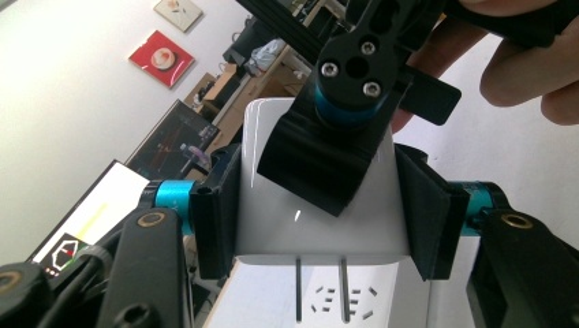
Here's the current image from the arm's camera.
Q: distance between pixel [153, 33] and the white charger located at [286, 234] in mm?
3247 millimetres.
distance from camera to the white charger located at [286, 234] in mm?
85 millimetres.
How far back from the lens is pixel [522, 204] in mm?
166 millimetres.
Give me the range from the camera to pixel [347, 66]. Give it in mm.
85 millimetres.
